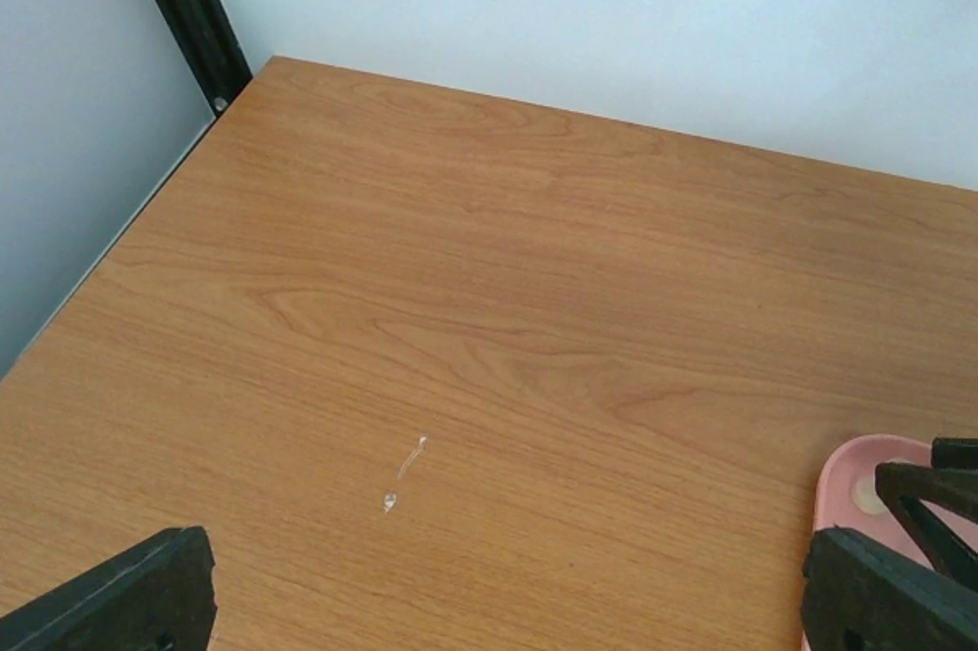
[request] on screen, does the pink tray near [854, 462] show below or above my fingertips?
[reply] above
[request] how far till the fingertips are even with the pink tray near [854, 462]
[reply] roughly 6.6 in
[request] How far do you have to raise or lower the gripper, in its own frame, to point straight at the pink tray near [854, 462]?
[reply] down 3.9 in
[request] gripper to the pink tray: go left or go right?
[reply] right
